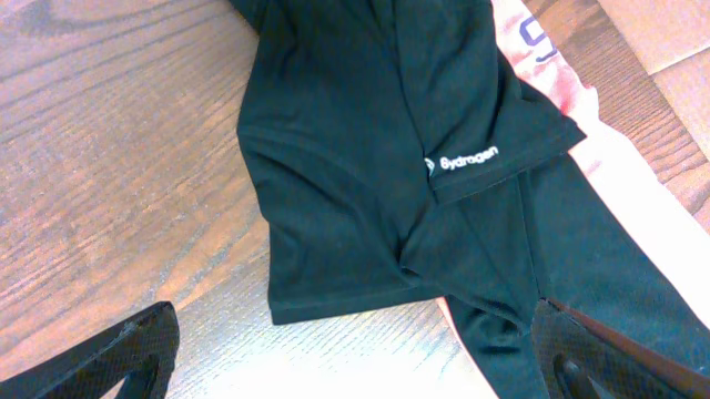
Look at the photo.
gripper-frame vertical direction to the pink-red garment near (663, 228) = down
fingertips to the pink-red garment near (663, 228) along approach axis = 22.2 cm
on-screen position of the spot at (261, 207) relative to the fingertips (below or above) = above
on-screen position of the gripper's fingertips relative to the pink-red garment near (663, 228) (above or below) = below
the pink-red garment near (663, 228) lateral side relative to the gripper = right
